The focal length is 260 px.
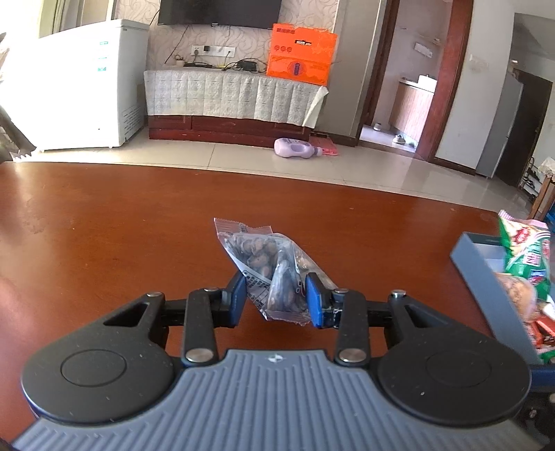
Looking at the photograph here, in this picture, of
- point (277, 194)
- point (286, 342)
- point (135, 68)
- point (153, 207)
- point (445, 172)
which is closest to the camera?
point (286, 342)

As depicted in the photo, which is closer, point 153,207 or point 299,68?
point 153,207

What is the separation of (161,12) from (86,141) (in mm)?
1143

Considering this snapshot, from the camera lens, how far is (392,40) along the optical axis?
2666mm

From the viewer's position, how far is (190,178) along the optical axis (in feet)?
1.158

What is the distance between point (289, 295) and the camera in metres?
0.140

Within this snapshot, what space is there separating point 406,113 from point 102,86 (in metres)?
3.383

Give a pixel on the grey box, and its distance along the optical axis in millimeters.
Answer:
(486,274), 222 millimeters

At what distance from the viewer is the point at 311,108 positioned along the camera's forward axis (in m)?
1.626

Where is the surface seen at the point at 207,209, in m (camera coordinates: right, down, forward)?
(-0.084, -0.010, 0.302)

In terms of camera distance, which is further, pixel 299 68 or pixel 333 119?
pixel 333 119

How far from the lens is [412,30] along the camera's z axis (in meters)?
2.561

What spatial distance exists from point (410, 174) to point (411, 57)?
2.280m

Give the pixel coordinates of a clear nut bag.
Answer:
[269,263]

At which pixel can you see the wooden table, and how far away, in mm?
(121, 225), 250 mm

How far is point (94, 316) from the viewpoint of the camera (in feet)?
0.512

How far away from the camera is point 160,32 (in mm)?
1516

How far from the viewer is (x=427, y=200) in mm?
434

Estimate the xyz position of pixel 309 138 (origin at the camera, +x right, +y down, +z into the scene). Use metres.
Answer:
(0.244, -0.612, 1.944)

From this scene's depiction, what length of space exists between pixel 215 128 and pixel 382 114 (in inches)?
106.27
